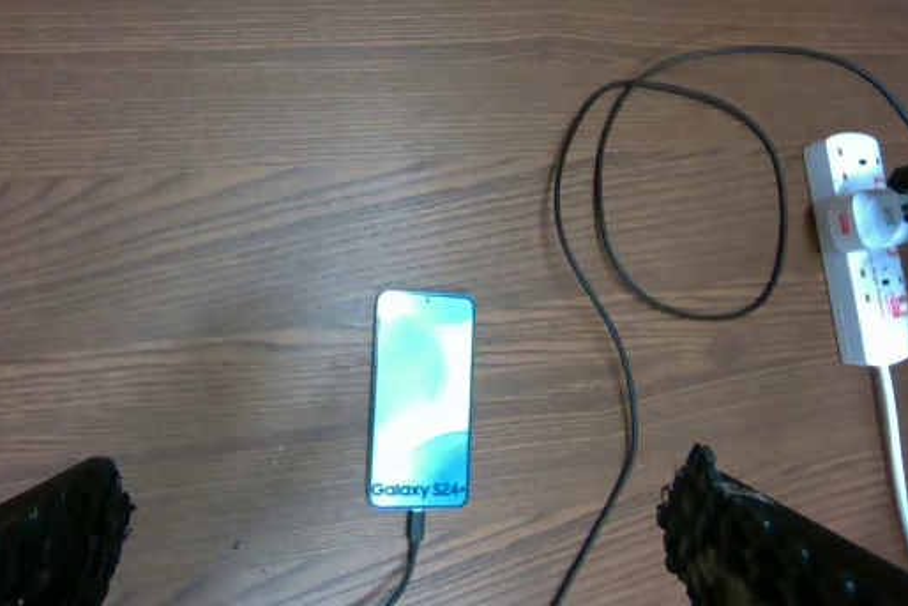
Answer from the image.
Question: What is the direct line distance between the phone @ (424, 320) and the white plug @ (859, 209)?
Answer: My estimate is 0.378 metres.

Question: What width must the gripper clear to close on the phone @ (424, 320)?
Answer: roughly 0.074 metres

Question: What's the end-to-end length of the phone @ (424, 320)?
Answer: I'd put the phone @ (424, 320) at 0.157 metres.

